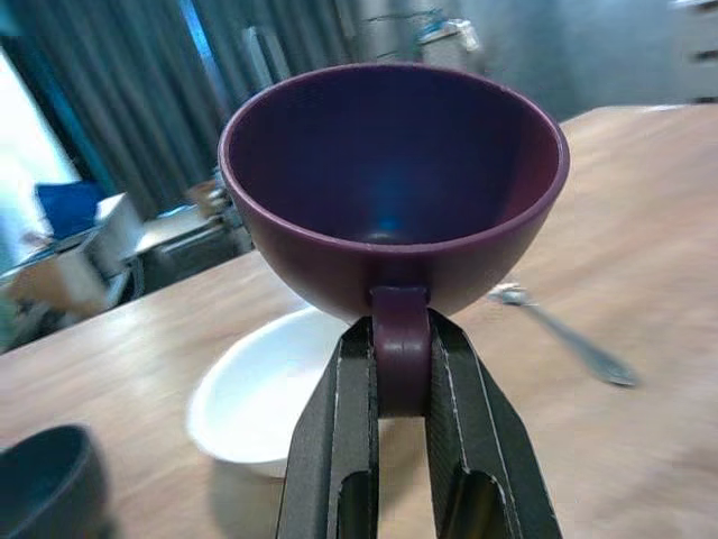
the handle at (x=399, y=313) real-world length:
2.7 cm
true width of the handle at (x=399, y=313):
1.1 cm
lens-to-purple cup distance:
17.2 cm
3D dist the handle at (x=399, y=313) to the purple cup at (x=393, y=188):
8.7 cm
